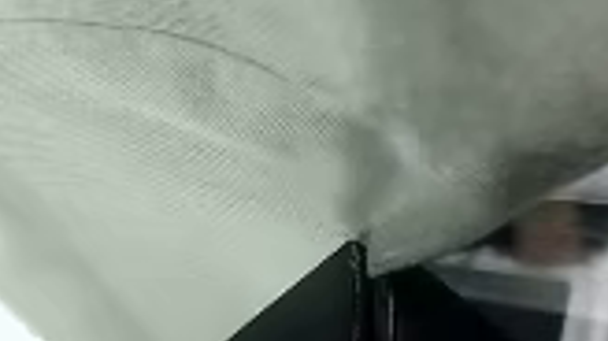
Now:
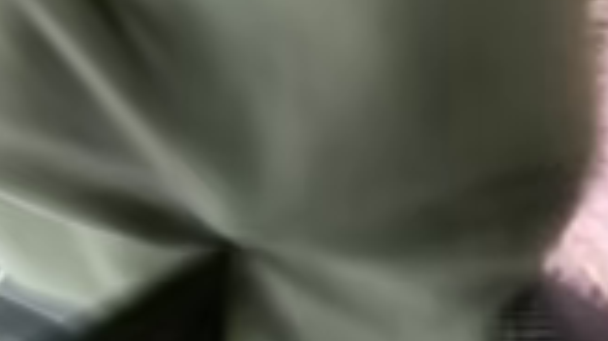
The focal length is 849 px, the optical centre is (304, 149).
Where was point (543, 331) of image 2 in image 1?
on the gripper
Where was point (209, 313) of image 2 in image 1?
on the gripper
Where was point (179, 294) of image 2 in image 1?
on the gripper
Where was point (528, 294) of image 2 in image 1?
on the gripper
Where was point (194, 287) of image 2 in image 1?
on the gripper
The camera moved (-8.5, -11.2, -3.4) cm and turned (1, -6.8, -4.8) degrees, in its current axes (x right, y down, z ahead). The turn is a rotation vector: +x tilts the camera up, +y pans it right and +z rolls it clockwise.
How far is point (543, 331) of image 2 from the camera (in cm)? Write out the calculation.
In image 1: it moves with the camera, so can't triangulate
Depth ≈ 13.8 cm
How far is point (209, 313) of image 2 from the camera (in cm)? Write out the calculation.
In image 1: it moves with the camera, so can't triangulate
Depth ≈ 14.0 cm
